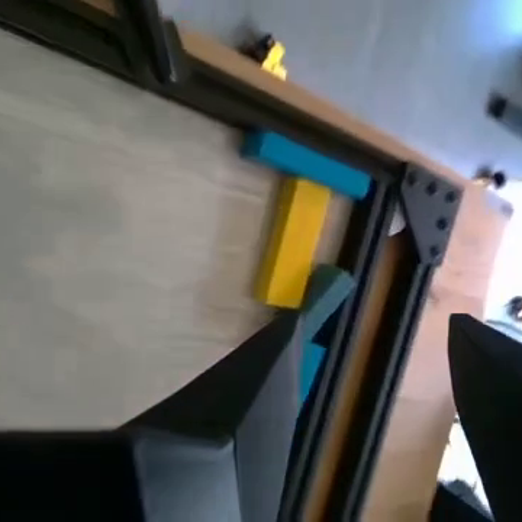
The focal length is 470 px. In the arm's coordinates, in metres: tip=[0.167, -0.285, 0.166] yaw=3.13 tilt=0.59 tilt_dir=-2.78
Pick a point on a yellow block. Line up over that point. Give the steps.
Yellow block: pixel (290, 238)
Spot straight below the gripper: (176, 250)
Gap right in the image ≈ 0.065 m
Gap up in the image ≈ 0.005 m
Image right, in the arm's axes = (cos(yaw), sin(yaw)) = (cos(3.13), sin(3.13)) = (-1.000, 0.012)
Image up, in the arm's axes = (-sin(yaw), cos(yaw)) = (-0.012, -1.000)
Move = gap right × image right + gap up × image up = 0.065 × (-1.000, 0.012) + 0.005 × (-0.012, -1.000) = (-0.065, -0.004) m
Target = tip + move = (0.167, -0.285) + (-0.065, -0.004) = (0.102, -0.289) m
Distance to move = √((-0.065)² + (-0.004)²) = 0.065 m
Lined up already (within 0.02 m)? 0.065 ≥ 0.02, so no
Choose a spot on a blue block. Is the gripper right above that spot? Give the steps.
Blue block: pixel (308, 161)
Spot straight below the gripper: (176, 250)
Gap right in the image ≈ 0.072 m
Gap up in the image ≈ 0.050 m
Image right, in the arm's axes = (cos(yaw), sin(yaw)) = (cos(3.13), sin(3.13)) = (-1.000, 0.012)
Image up, in the arm's axes = (-sin(yaw), cos(yaw)) = (-0.012, -1.000)
Move = gap right × image right + gap up × image up = 0.072 × (-1.000, 0.012) + 0.050 × (-0.012, -1.000) = (-0.073, -0.049) m
Target = tip + move = (0.167, -0.285) + (-0.073, -0.049) = (0.094, -0.334) m
Distance to move = √((-0.073)² + (-0.049)²) = 0.088 m
Lined up (within 0.02 m)? 0.088 ≥ 0.02, so no
